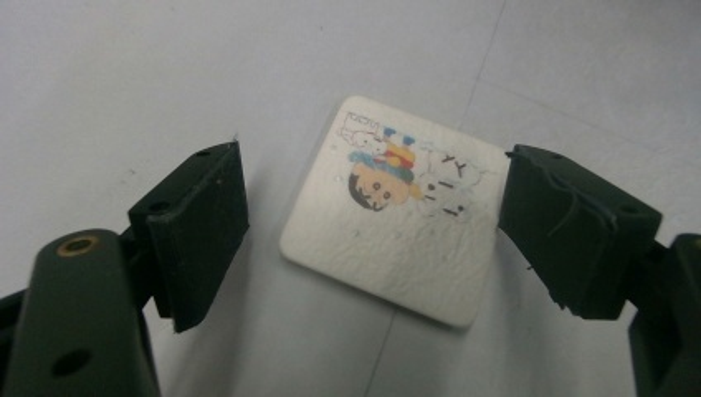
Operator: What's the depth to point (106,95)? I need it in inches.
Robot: Roughly 4.5in
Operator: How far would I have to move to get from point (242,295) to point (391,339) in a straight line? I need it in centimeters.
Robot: Roughly 4.2cm
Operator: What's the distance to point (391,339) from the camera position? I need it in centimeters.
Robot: Roughly 9.7cm
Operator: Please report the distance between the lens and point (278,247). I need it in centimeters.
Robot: Roughly 10.3cm
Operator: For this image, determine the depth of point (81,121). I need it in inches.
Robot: Roughly 4.4in
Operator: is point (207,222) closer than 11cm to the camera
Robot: Yes
